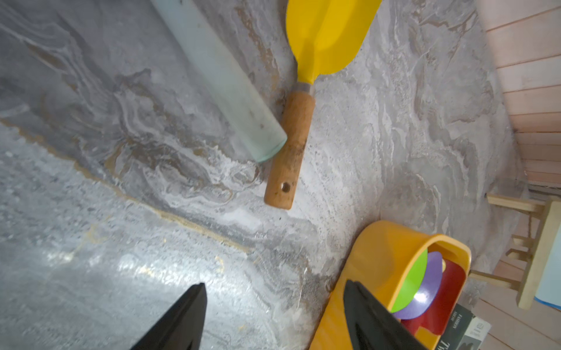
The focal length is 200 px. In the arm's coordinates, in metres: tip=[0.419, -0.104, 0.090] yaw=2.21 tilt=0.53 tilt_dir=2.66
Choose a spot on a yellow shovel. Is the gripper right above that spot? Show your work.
Yellow shovel: at (328, 26)
Spot straight below the gripper: (232, 225)
Offset right in the picture ~ 0.078 m
Offset up in the picture ~ 0.140 m
Picture right, in the arm's axes = (cos(yaw), sin(yaw)) = (cos(2.21), sin(2.21)) = (-0.597, 0.803)
Picture up, in the arm's axes = (-sin(yaw), cos(yaw)) = (-0.803, -0.597)
Move = offset right * picture right + offset up * picture up = 0.078 * (-0.597, 0.803) + 0.140 * (-0.803, -0.597) = (-0.159, -0.021) m
Goal = tip + move = (0.419, -0.104) + (-0.159, -0.021) = (0.260, -0.125) m
Length of the move = sqrt((-0.159)**2 + (-0.021)**2) = 0.160 m
Lined up (within 0.02 m)? 0.160 >= 0.02, so no
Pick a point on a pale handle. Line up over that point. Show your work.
Pale handle: at (301, 102)
Spot straight below the gripper: (232, 225)
Offset right in the picture ~ 0.047 m
Offset up in the picture ~ 0.087 m
Picture right, in the arm's axes = (cos(yaw), sin(yaw)) = (cos(2.21), sin(2.21)) = (-0.597, 0.803)
Picture up, in the arm's axes = (-sin(yaw), cos(yaw)) = (-0.803, -0.597)
Move = offset right * picture right + offset up * picture up = 0.047 * (-0.597, 0.803) + 0.087 * (-0.803, -0.597) = (-0.098, -0.014) m
Goal = tip + move = (0.419, -0.104) + (-0.098, -0.014) = (0.321, -0.118) m
Length of the move = sqrt((-0.098)**2 + (-0.014)**2) = 0.099 m
Already lined up (within 0.02 m)? 0.099 >= 0.02, so no
